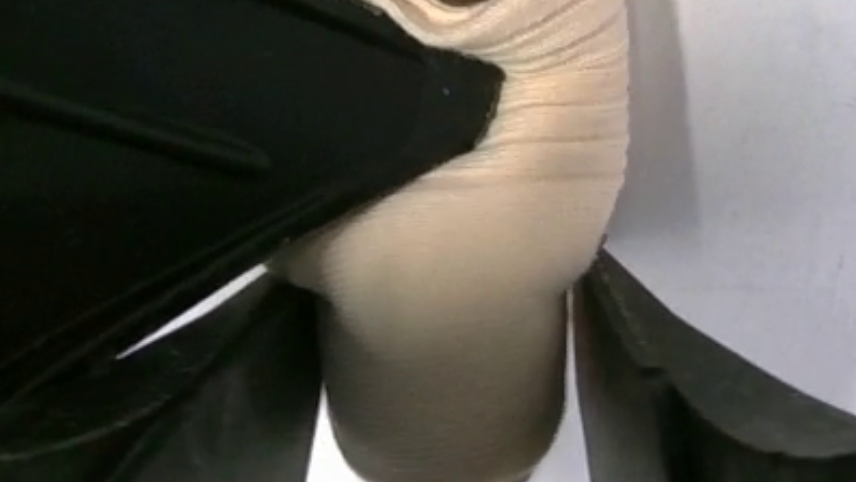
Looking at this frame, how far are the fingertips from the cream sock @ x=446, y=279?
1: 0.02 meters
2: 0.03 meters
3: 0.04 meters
3: 0.04 meters
